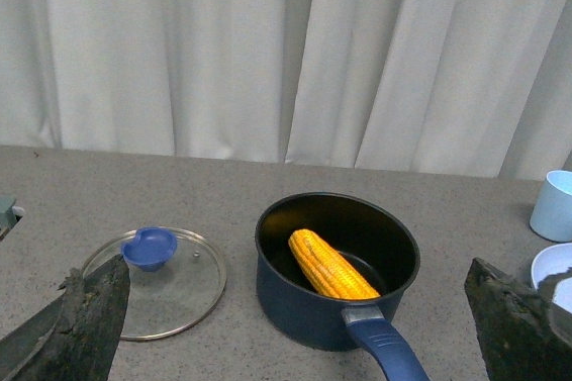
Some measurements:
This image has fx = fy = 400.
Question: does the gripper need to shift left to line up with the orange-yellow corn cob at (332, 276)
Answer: no

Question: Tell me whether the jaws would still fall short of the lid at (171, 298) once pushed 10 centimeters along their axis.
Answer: yes

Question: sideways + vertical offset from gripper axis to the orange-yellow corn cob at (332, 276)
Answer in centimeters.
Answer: right 6.9 centimeters; down 20.7 centimeters

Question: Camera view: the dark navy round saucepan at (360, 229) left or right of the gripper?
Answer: right

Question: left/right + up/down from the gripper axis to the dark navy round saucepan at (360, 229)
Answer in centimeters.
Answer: right 11.6 centimeters; down 20.9 centimeters

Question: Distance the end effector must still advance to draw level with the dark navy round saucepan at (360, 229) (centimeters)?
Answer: around 32.4 centimeters

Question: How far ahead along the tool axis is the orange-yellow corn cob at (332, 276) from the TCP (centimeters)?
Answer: around 23.9 centimeters

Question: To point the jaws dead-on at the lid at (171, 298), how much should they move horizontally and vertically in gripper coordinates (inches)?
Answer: left 4.1 inches; down 10.0 inches

